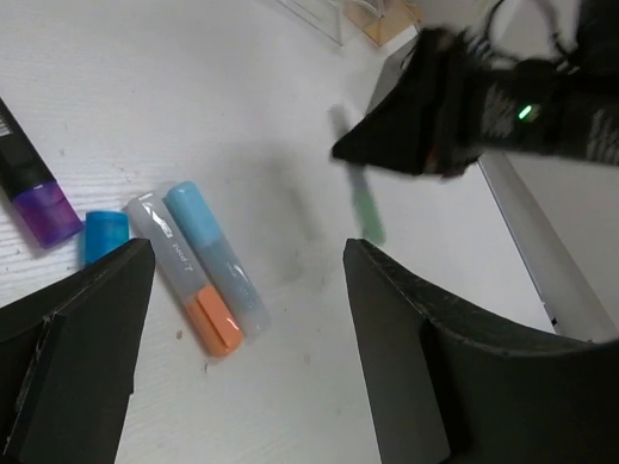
Work out how far left or right the blue cap @ [184, 200] is from the claw. Give it in m.

left 0.049 m

to reach the purple-ended black marker @ [28, 183] do the jaws go right?

nope

How far am I from the orange-ended marker @ [218, 329], measured at the fingertips? Give it in m.

0.163 m

